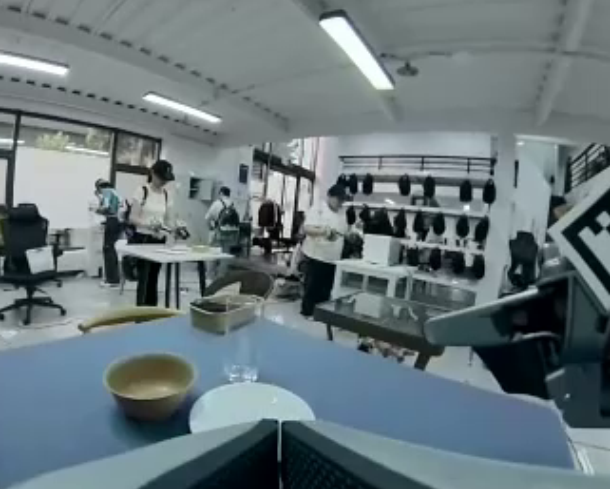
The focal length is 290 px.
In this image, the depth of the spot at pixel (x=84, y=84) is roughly 10.6 ft.
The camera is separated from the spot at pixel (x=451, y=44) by 7.6 ft.
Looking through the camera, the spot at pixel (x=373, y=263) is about 8.7 ft away.
